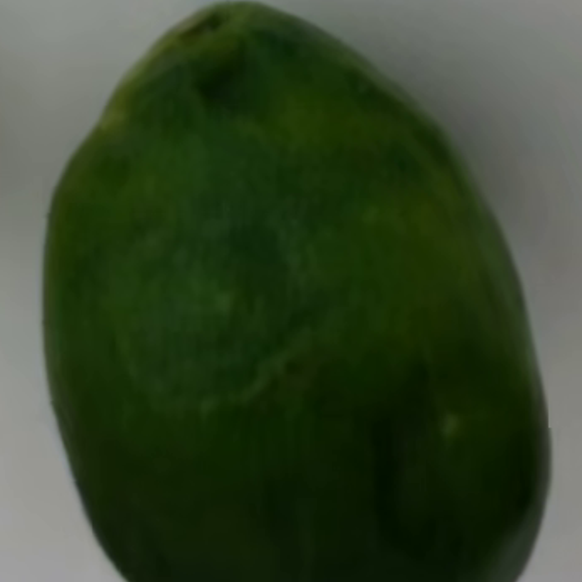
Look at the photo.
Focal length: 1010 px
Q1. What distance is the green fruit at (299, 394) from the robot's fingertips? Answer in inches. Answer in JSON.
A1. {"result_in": 0.4}

